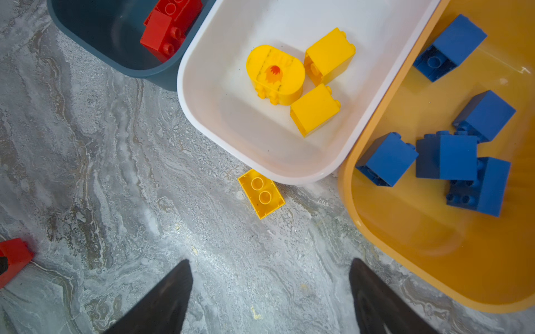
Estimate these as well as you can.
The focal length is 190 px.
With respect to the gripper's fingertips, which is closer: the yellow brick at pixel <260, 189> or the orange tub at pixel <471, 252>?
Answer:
the yellow brick
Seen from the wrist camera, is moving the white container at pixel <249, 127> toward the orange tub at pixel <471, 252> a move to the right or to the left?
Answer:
right
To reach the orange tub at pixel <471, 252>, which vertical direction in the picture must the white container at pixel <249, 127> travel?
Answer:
down
